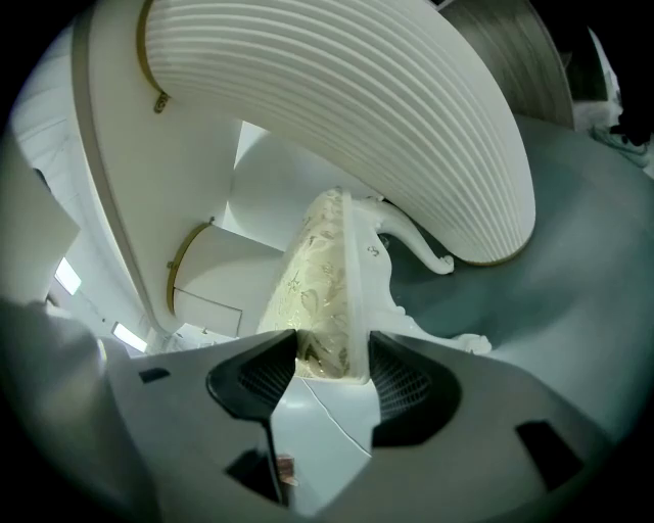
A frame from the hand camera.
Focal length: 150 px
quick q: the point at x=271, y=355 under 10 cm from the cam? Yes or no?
Yes.

